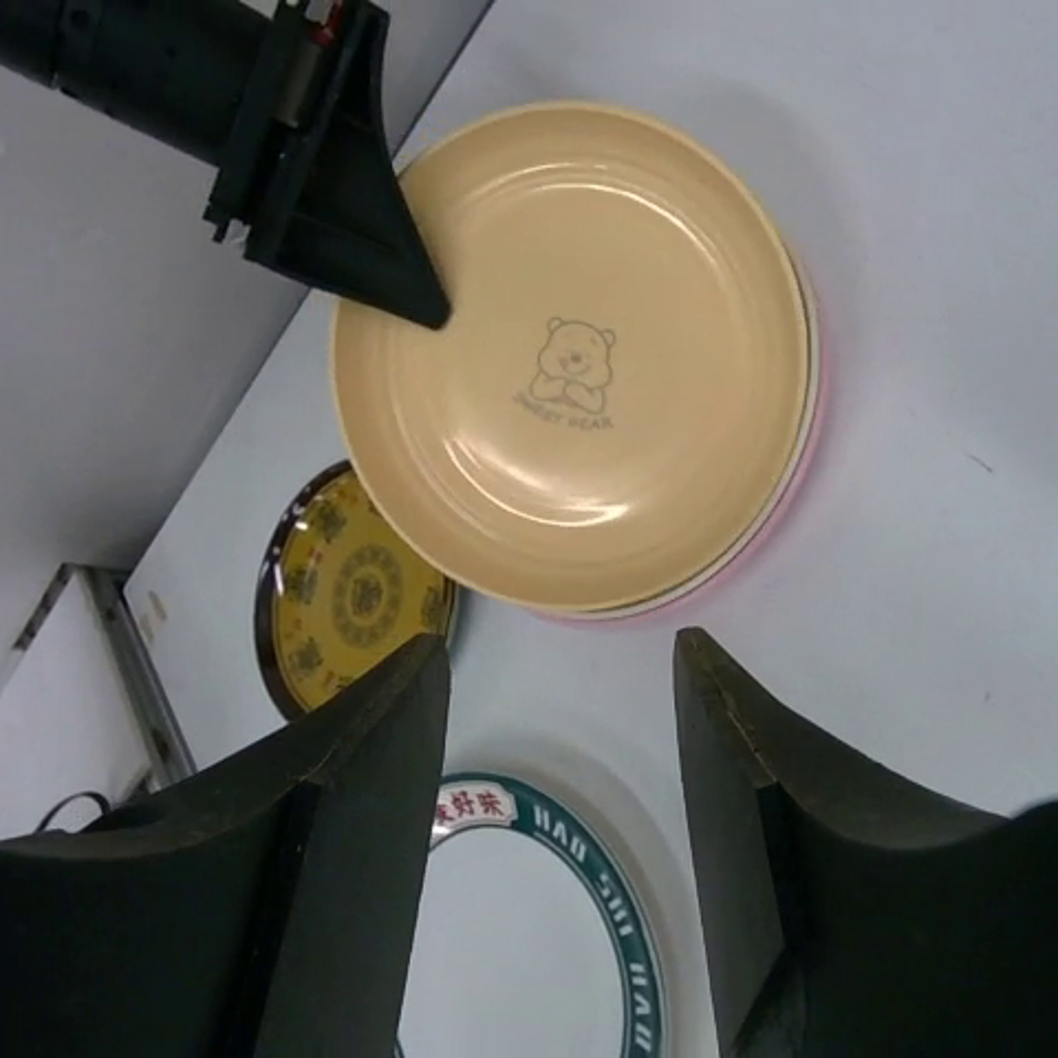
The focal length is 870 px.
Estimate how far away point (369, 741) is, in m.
0.099
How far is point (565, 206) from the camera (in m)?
0.352
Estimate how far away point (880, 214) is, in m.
0.343
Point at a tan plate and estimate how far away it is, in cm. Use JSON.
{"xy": [578, 441], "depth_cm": 37.5}
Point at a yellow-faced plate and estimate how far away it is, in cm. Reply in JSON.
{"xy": [349, 594], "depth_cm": 47.2}
